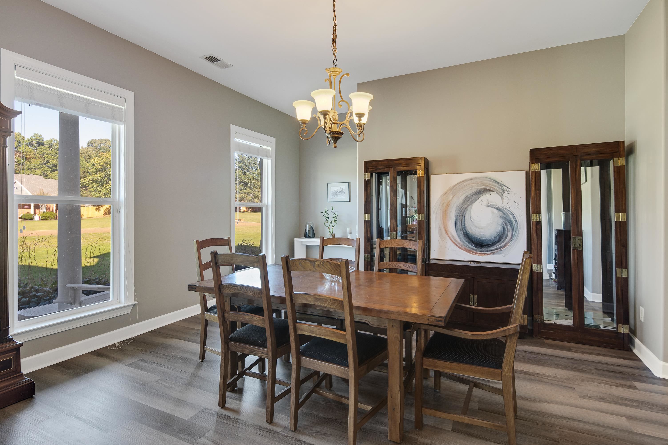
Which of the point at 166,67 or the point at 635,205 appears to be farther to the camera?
the point at 166,67

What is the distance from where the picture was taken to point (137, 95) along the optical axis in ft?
11.7

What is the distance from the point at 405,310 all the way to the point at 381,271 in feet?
6.65

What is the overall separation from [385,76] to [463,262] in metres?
2.46

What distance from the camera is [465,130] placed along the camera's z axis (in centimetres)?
404

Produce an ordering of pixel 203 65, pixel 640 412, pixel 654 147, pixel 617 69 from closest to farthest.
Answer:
pixel 640 412 → pixel 654 147 → pixel 617 69 → pixel 203 65

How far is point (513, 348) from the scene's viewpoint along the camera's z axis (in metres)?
1.76

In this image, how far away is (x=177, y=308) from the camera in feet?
13.3

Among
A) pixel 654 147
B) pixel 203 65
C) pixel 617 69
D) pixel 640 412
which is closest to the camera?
pixel 640 412

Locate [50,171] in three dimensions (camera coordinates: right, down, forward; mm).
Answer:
(-2407, -431, 2962)

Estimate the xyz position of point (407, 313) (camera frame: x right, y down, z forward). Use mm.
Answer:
(372, 457, 1755)

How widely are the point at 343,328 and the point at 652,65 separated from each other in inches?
129

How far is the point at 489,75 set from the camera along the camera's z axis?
392cm

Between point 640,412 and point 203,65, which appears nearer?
point 640,412

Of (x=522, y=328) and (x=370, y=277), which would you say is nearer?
(x=370, y=277)

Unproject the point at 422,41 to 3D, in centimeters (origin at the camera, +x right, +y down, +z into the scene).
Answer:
(88, -181, 349)

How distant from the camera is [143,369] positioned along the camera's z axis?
2760 mm

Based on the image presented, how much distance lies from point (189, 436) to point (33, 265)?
2.07m

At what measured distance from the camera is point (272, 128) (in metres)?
5.63

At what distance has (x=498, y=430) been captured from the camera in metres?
1.86

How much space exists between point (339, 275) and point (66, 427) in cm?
186

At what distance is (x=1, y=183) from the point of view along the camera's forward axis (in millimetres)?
2315

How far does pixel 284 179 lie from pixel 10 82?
3.66 m
